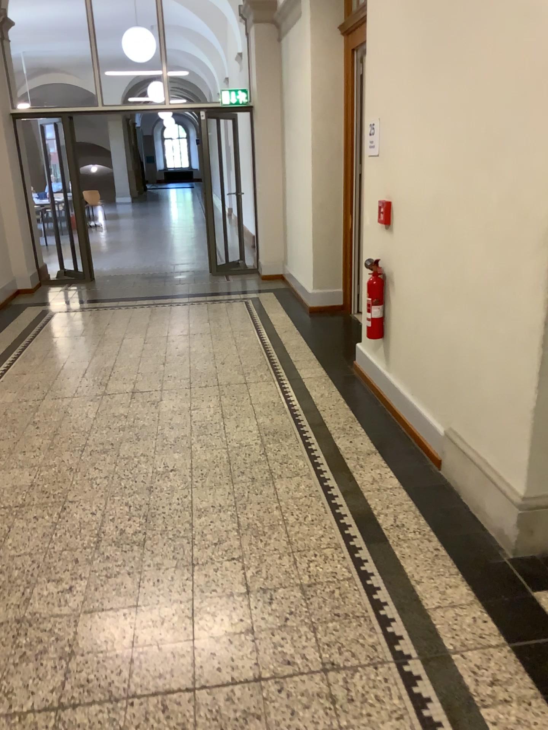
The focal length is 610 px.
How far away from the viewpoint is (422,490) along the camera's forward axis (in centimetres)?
286

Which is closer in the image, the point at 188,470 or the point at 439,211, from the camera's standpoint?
the point at 439,211

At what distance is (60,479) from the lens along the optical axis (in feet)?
10.2

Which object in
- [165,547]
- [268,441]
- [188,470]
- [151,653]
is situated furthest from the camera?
[268,441]

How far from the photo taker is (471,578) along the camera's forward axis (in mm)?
2242

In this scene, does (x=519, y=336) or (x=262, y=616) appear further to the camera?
(x=519, y=336)

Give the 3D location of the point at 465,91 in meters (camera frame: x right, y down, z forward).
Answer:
(0.80, -1.10, 2.51)

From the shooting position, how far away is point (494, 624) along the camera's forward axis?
6.63 feet

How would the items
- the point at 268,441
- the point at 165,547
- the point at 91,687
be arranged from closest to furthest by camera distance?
the point at 91,687 → the point at 165,547 → the point at 268,441

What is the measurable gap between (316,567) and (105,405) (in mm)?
2153

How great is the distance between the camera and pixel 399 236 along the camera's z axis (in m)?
3.51

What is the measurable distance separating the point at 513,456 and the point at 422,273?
1.19 metres

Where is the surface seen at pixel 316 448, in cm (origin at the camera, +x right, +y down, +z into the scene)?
(24, 50, 336)

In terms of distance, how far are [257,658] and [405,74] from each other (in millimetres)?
2843

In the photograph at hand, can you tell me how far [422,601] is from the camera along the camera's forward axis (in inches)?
84.3

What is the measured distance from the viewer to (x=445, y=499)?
2.79 m

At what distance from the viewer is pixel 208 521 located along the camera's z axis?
8.82ft

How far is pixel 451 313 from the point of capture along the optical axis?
2857 mm

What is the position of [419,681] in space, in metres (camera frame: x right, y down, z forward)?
(0.44, 0.98, 1.82)

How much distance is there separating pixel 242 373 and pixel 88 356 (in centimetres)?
135

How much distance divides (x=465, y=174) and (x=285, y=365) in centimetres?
234

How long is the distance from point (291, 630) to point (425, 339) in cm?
172

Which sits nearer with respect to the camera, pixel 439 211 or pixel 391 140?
pixel 439 211
